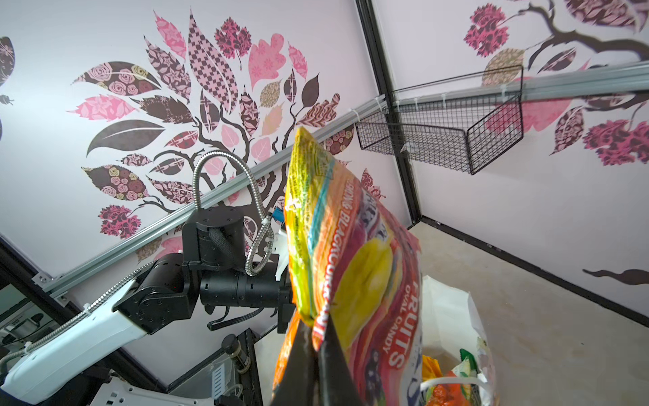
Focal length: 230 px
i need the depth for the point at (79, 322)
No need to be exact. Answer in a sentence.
The z-distance from the camera to the point at (79, 322) is 293 mm.
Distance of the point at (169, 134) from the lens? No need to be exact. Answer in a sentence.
The point at (169, 134) appears at a camera distance of 559 mm.
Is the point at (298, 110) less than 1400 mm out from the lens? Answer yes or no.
yes
